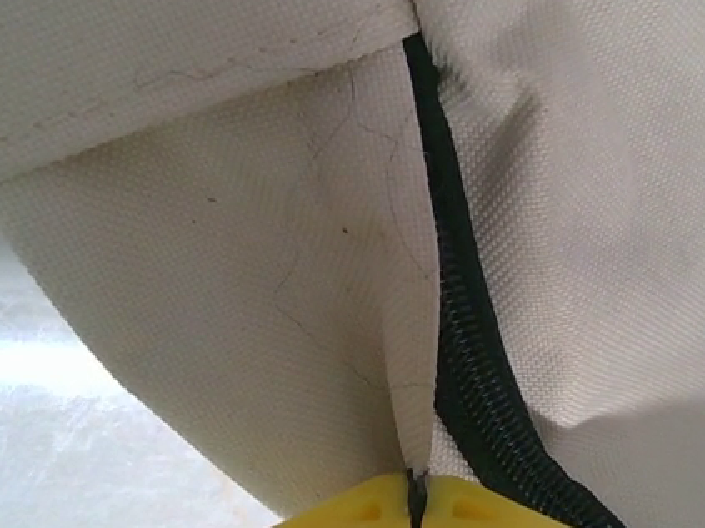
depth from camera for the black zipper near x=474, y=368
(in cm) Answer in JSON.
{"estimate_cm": 10.2}
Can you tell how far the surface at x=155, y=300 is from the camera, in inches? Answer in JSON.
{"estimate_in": 3.7}
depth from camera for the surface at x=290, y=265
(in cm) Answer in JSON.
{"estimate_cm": 9.7}
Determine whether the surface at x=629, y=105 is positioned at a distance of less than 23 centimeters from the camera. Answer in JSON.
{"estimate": true}
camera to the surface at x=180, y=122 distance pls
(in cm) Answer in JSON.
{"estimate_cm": 8.8}
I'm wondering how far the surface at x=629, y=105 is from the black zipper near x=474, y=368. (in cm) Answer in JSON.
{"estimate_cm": 5.4}
